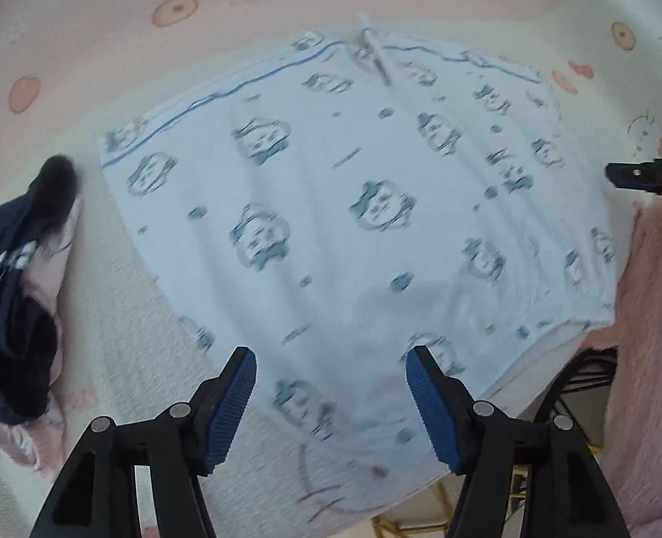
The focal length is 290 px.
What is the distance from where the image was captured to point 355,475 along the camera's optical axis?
0.544ft

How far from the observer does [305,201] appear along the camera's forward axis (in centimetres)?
21.8

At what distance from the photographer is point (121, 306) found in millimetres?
185

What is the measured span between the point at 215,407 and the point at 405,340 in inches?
5.81

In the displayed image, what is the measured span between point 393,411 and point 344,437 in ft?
0.12

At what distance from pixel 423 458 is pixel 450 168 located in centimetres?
24.1

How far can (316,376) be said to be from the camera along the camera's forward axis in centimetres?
18.4

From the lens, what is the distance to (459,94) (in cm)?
27.5

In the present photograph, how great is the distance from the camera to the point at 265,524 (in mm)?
149

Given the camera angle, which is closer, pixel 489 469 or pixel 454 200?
pixel 489 469

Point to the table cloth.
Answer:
(112,341)

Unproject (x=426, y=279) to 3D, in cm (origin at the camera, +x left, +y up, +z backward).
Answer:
(-7.1, -0.7, -20.8)

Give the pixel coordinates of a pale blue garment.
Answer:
[359,208]

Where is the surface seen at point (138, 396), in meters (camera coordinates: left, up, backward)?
(0.144, -0.094, -0.169)

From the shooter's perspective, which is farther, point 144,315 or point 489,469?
point 144,315

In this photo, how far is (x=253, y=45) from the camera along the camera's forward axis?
27.7 cm

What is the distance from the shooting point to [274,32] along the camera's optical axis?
28.8 centimetres

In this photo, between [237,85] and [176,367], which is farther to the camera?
[237,85]

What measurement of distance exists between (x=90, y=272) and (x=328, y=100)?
26.8cm
